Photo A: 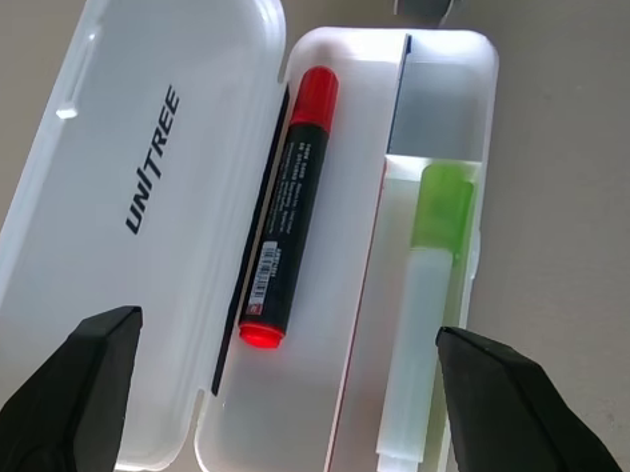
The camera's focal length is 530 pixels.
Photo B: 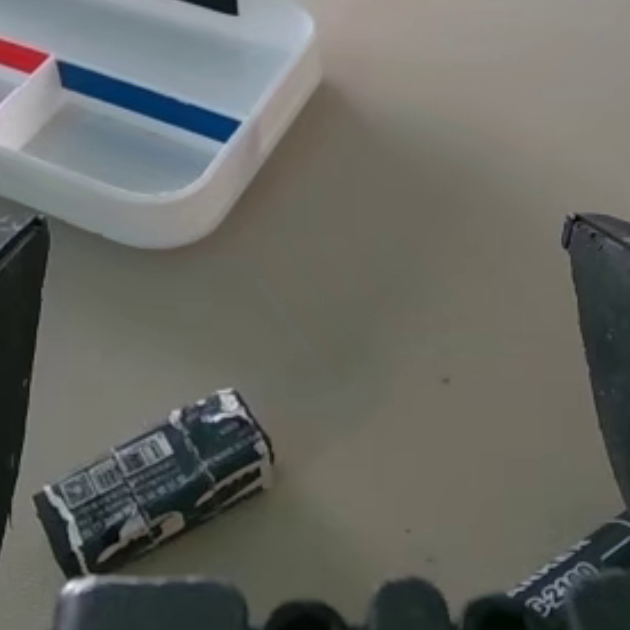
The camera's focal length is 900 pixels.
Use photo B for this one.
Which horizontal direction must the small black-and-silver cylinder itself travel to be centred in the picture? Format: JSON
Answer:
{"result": "right"}
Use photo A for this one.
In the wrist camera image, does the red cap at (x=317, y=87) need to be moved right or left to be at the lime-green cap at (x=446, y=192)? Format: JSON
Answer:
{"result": "right"}
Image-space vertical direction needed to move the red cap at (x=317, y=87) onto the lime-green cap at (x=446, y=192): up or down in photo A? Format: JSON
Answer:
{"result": "down"}
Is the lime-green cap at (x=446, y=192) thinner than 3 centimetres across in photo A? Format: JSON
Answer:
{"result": true}
